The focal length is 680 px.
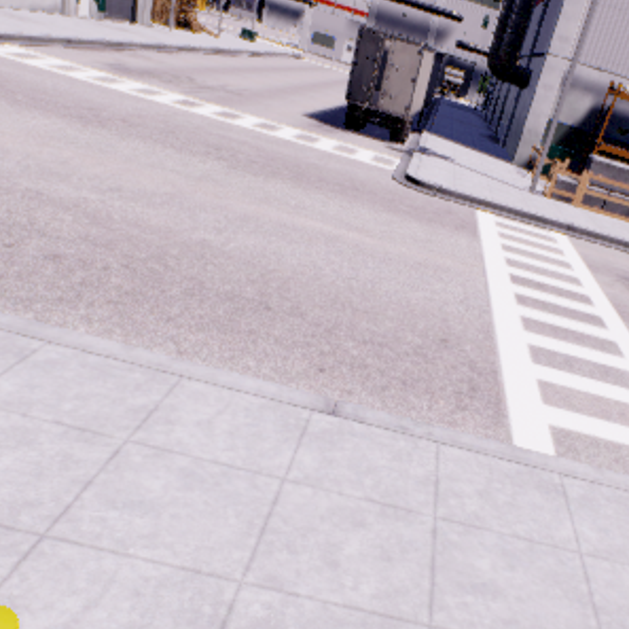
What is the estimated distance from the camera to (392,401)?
25.8 ft

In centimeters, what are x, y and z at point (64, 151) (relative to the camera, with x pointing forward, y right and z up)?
(1535, -488, 315)

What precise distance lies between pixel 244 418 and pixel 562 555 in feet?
10.2

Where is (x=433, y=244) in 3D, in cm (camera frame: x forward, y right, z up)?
(1536, 276, 151)

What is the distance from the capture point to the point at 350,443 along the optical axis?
6.32 metres

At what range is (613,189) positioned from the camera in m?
24.5

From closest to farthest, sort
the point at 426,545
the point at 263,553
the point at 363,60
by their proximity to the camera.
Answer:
the point at 263,553, the point at 426,545, the point at 363,60

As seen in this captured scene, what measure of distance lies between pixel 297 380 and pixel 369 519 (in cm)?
283

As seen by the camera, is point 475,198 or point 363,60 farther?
point 363,60

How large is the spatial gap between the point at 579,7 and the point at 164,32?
3118 centimetres

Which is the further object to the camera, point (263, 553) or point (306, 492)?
point (306, 492)

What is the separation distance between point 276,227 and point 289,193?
3152 mm

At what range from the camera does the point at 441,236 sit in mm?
16328

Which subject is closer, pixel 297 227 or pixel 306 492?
pixel 306 492

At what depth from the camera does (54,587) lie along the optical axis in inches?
165

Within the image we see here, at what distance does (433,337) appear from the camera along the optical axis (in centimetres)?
1004

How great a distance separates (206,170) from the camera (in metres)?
16.8

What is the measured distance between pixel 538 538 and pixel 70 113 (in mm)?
17218

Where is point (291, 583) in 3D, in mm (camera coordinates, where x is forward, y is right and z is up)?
(4505, -144, -1845)

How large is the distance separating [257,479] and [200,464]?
474mm

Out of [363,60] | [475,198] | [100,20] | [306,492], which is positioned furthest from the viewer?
[100,20]

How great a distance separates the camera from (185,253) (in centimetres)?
1116

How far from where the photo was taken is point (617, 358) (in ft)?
35.9
